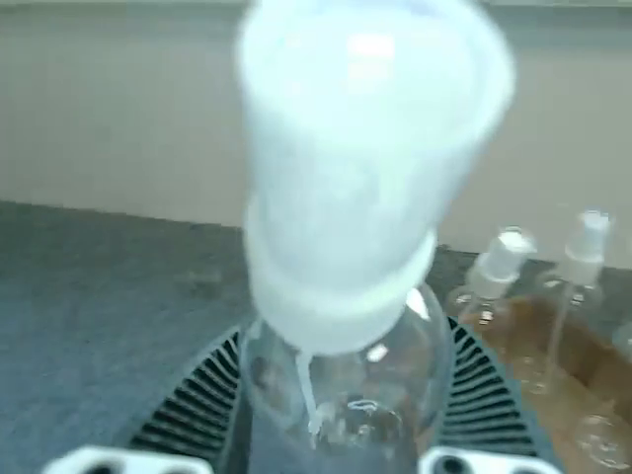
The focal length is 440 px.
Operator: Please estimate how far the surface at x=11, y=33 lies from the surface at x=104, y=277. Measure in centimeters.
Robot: 30 cm
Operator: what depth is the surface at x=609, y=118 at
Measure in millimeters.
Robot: 386 mm
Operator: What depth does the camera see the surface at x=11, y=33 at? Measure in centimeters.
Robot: 50 cm
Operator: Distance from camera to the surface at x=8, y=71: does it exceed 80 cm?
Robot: no
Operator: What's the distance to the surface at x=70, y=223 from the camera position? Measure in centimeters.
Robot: 56 cm
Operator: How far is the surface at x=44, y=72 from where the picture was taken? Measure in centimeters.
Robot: 51 cm
